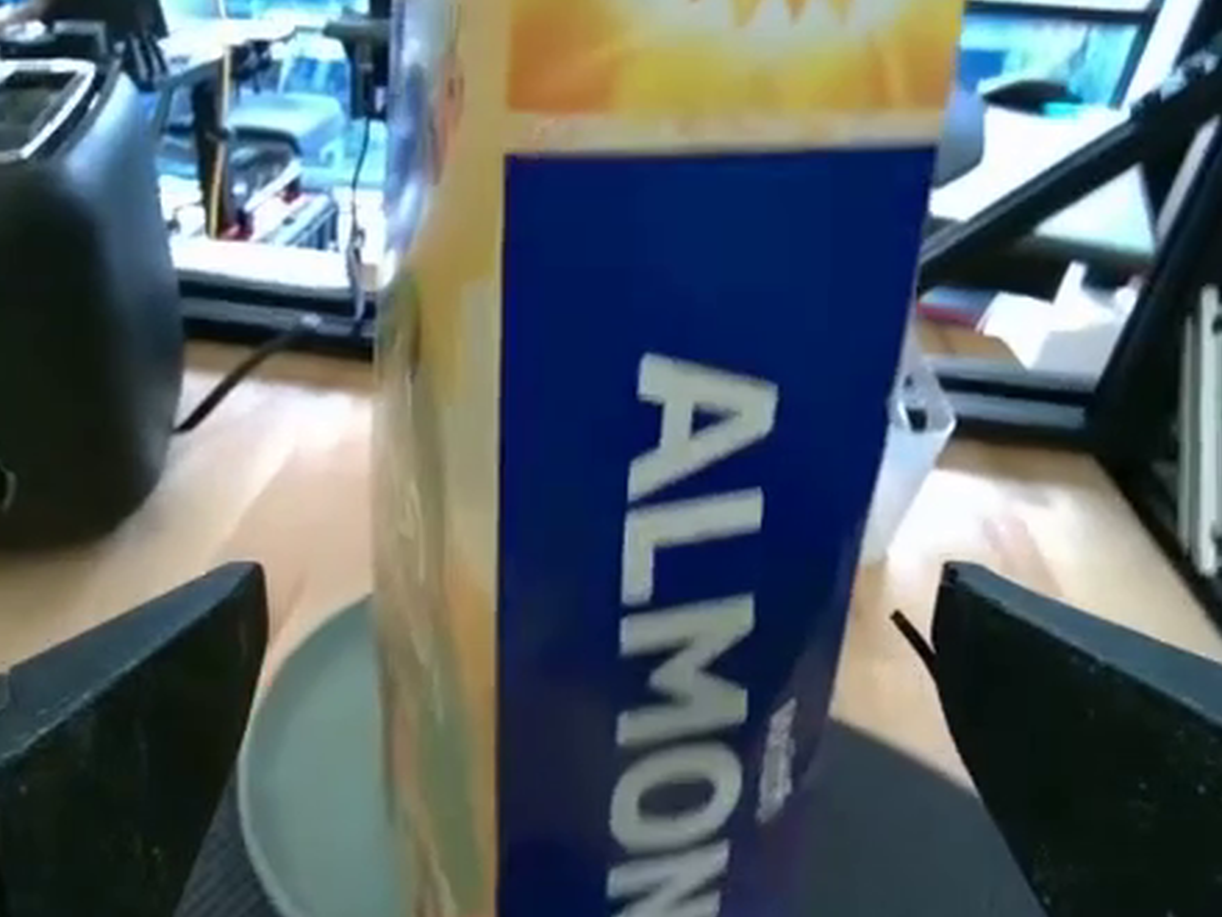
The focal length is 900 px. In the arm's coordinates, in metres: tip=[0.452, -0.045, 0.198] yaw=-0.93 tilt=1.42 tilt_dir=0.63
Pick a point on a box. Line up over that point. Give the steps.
Box: at (676, 84)
Going straight down, the gripper lands at: (585, 596)
Error right in the picture ≈ 0.002 m
Error up in the picture ≈ 0.004 m
Picture right, in the arm's axes = (cos(yaw), sin(yaw)) = (cos(-0.93), sin(-0.93)) = (0.598, -0.802)
Picture up, in the arm's axes = (-sin(yaw), cos(yaw)) = (0.802, 0.598)
Move = error right × picture right + error up × picture up = 0.002 × (0.598, -0.802) + 0.004 × (0.802, 0.598) = (0.004, 0.001) m
Target = tip + move = (0.452, -0.045) + (0.004, 0.001) = (0.456, -0.044) m
Distance to move = √(0.004² + 0.001²) = 0.004 m
Lined up to begin with (within 0.02 m)? 0.004 < 0.02, so yes
